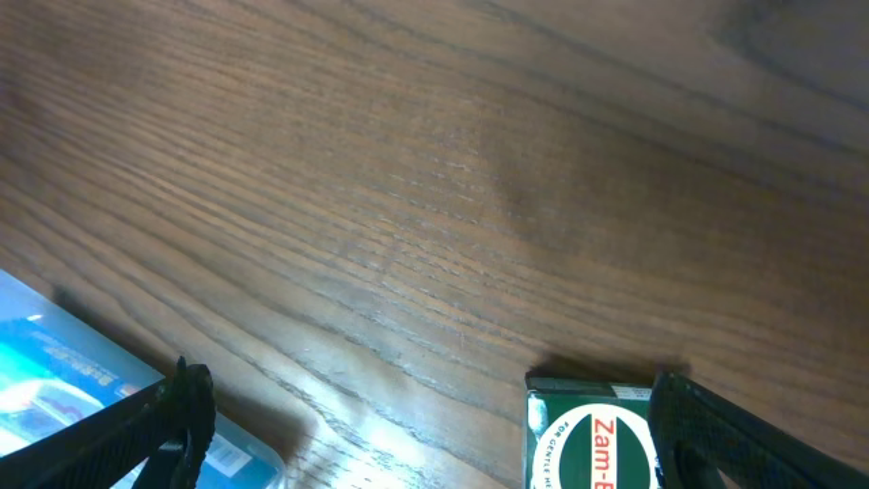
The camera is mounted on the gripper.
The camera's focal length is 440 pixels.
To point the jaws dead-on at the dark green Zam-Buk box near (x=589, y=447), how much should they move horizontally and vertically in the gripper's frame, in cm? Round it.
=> 7 cm to the right / 8 cm down.
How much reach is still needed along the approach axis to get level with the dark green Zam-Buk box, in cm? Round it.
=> Around 6 cm.
